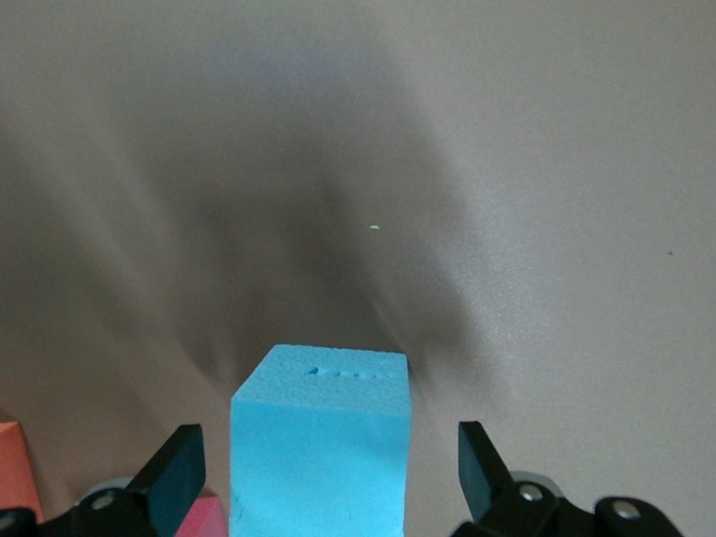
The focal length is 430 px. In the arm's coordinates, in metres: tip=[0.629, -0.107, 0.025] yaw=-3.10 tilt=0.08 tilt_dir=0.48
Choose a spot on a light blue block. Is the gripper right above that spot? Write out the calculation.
Light blue block: at (318, 442)
Where the gripper would land: (332, 427)
Error right in the image ~ 0.001 m
Error up in the image ~ 0.013 m, after correcting for the viewing angle (in raw pixels, the point is below the landing spot)
Image right, in the arm's axes = (cos(yaw), sin(yaw)) = (cos(-3.10), sin(-3.10)) = (-0.999, -0.042)
Image up, in the arm's axes = (-sin(yaw), cos(yaw)) = (0.042, -0.999)
Move = error right * image right + error up * image up = 0.001 * (-0.999, -0.042) + 0.013 * (0.042, -0.999) = (0.000, -0.013) m
Goal = tip + move = (0.629, -0.107) + (0.000, -0.013) = (0.629, -0.120) m
Length of the move = sqrt(0.000**2 + (-0.013)**2) = 0.013 m
Lined up (within 0.02 m)? 0.013 < 0.02, so yes
